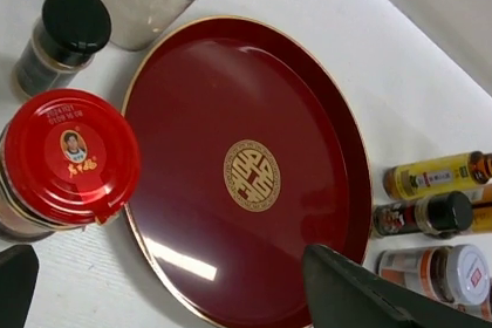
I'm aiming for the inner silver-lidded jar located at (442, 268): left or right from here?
The answer is right.

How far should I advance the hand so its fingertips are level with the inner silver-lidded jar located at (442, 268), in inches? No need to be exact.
I'd say 6in.

